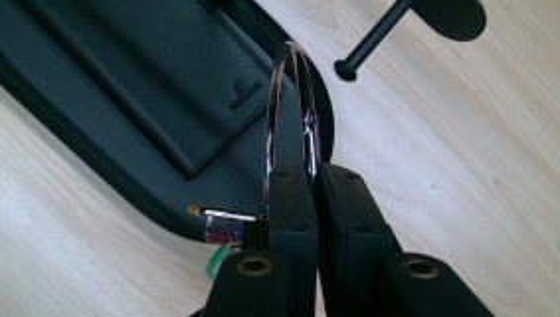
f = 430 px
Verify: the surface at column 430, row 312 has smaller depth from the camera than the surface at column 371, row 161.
yes

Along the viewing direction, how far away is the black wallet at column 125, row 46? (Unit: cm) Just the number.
28.6

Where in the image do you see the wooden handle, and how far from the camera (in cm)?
not in frame

